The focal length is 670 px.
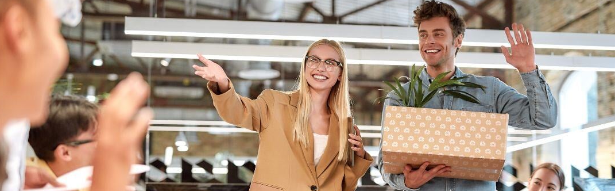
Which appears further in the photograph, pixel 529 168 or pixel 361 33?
pixel 529 168

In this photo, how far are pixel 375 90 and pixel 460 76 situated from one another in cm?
591

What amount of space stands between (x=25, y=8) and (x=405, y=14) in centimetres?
819

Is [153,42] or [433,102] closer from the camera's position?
[433,102]

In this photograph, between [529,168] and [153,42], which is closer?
[153,42]

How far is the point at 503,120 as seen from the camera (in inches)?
79.0

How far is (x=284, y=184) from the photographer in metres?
2.24

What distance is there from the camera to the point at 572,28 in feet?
28.0

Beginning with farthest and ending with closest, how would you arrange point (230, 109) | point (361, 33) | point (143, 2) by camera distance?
point (143, 2) > point (361, 33) > point (230, 109)

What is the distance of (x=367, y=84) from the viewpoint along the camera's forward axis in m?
8.30

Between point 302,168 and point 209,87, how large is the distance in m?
0.41

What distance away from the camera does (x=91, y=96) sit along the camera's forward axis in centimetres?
793

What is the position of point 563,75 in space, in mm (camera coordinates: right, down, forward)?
(3323, -265, 8702)

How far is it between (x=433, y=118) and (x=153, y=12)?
21.4 ft

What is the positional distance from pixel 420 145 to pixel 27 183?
4.01 feet

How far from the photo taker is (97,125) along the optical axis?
46.7 inches

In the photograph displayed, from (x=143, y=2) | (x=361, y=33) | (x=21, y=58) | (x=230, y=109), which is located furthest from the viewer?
(x=143, y=2)

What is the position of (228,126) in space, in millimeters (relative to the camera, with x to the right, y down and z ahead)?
(-953, 379, 8170)

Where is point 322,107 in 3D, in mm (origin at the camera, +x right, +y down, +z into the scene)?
(55, 46, 2484)

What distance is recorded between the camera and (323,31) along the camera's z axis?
19.3ft

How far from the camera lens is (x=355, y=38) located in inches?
235

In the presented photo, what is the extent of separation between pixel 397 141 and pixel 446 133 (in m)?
0.15

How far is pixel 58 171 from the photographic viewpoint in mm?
1126
